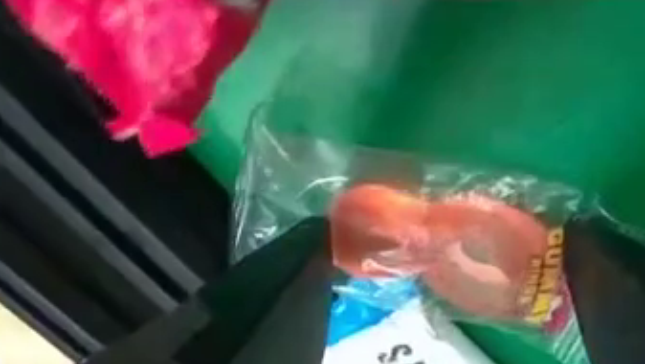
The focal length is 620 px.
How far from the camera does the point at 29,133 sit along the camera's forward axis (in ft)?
0.411

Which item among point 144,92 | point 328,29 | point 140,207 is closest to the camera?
point 144,92

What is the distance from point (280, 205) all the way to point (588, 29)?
0.064m

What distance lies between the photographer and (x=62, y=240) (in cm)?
16.3

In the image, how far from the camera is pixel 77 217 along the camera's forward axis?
0.136m

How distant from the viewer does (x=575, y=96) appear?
91mm

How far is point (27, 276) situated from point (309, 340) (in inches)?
4.20

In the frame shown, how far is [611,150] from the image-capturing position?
9.4cm

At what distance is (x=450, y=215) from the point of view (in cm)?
10.5

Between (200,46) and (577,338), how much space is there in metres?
0.092

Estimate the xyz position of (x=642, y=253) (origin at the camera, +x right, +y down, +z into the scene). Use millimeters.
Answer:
(46, 10, 84)

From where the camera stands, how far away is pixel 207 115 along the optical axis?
126 millimetres

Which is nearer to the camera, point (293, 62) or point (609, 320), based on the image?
point (609, 320)

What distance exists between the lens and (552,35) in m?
0.086

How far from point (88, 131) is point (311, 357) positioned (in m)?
0.067

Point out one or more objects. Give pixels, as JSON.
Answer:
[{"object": "clear-wrapped orange candy", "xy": [439, 230]}]

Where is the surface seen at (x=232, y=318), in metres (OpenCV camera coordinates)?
(-0.010, 0.015, 0.071)

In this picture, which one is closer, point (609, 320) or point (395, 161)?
point (609, 320)
